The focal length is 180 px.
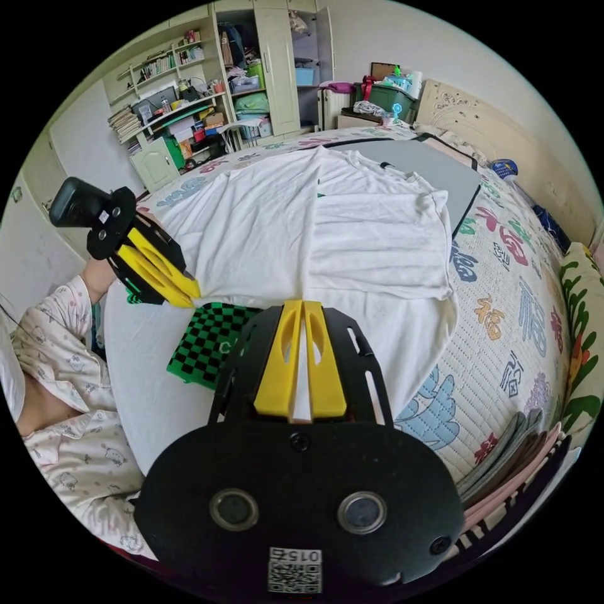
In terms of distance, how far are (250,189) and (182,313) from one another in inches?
13.92

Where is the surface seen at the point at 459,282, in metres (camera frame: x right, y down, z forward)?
(0.302, -0.043, 0.255)

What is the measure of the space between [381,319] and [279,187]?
1.303 ft

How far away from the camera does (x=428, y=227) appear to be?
285 mm

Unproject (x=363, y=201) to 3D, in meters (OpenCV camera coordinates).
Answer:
(0.138, -0.226, 0.338)

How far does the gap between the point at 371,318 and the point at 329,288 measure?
7.1 cm

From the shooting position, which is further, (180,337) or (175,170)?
(175,170)

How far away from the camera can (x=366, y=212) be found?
12.61 inches

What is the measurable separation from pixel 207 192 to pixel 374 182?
480 mm

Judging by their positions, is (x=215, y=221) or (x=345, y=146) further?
(x=345, y=146)

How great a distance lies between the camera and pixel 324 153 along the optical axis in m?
0.512

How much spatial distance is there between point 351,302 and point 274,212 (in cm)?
24.1

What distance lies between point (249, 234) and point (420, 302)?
313mm

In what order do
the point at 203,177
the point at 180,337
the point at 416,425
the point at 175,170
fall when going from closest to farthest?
the point at 416,425 < the point at 180,337 < the point at 203,177 < the point at 175,170

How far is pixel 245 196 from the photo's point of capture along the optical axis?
1.240 ft

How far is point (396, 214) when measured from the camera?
1.035 ft

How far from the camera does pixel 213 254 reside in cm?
28.4

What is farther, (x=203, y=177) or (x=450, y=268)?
(x=203, y=177)

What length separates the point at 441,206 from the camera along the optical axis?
30.7cm

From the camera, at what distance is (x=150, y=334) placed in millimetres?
244

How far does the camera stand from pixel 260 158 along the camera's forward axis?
0.587 meters

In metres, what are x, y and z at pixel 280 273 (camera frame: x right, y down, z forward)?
(-0.031, -0.047, 0.262)

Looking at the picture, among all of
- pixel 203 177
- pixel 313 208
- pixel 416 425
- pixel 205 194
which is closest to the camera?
pixel 416 425
